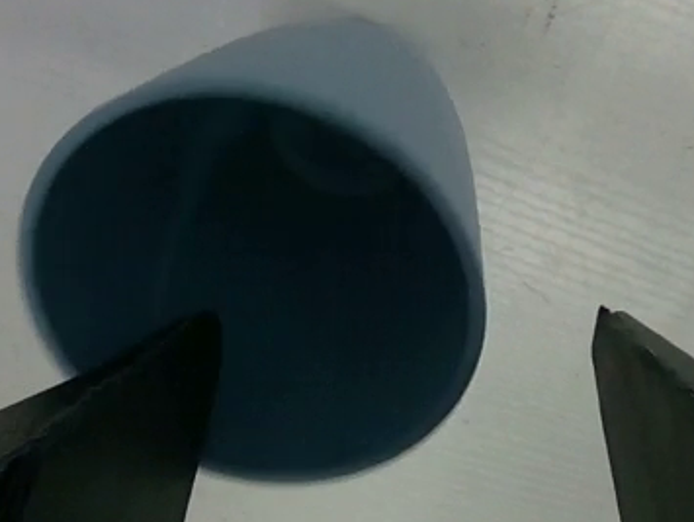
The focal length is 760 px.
please estimate depth for the spot at (323, 270)
Answer in mm. Roughly is fine. Leave out the unit.
185
please estimate depth for the spot at (198, 446)
Answer in mm. Roughly is fine. Leave out the unit.
139
please estimate depth for the spot at (210, 34)
Answer in mm. Roughly is fine. Leave out the unit.
218
please estimate depth for the spot at (198, 515)
Answer in mm. Roughly is fine. Leave out the unit.
294
